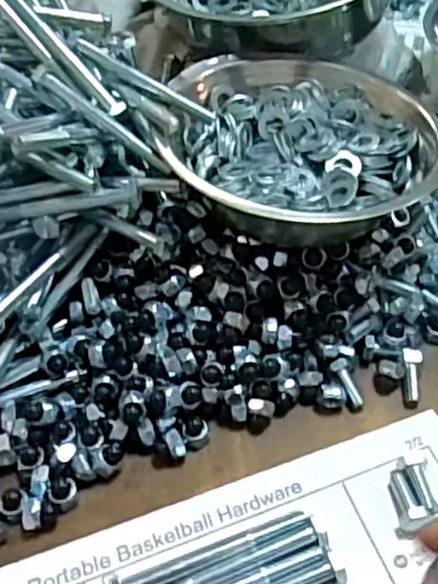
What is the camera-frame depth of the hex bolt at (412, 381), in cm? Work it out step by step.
Edge pixels: (412, 348), (412, 408)
Physical size parallel to the image plane ~ 3.8 cm
Size in the image = 408 - 348 = 60 px
Focal length ~ 680 px
Depth = focal length * physical size / size in the image = 680 * 3.8 / 60 = 43.1 cm
